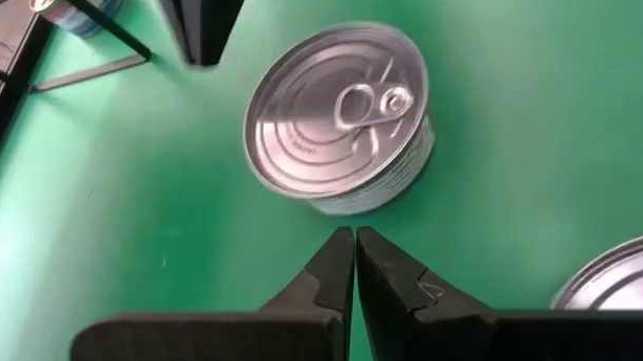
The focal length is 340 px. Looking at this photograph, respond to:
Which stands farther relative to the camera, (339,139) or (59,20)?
(59,20)

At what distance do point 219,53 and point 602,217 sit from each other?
0.562 ft

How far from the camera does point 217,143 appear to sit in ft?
0.709

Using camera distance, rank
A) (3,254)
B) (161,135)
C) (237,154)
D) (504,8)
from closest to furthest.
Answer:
(504,8) → (237,154) → (161,135) → (3,254)

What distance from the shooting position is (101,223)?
0.788 feet

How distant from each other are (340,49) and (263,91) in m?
0.039

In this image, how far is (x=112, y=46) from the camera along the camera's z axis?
0.329m

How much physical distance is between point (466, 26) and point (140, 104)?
24.2 cm

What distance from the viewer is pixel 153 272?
20.1 centimetres

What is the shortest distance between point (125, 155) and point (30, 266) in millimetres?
114

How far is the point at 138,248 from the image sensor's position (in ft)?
0.702

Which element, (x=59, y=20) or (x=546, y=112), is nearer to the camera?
(x=546, y=112)

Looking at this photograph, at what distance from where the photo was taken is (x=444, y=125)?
154 mm

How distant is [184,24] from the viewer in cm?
15.1

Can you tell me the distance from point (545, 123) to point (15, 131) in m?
0.475

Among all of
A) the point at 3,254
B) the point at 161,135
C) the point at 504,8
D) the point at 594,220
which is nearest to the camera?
the point at 594,220

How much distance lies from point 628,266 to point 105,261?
26.4 centimetres

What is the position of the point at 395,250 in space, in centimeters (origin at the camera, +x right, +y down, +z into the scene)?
(1.8, 1.8, 8.5)

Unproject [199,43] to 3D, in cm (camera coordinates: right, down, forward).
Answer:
(-5.5, -6.2, 15.2)

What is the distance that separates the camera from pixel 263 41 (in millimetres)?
232

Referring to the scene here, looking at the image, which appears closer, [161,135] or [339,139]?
[339,139]

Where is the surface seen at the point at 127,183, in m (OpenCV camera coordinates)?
(-0.140, 0.002, 0.243)

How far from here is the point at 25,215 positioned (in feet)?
0.953
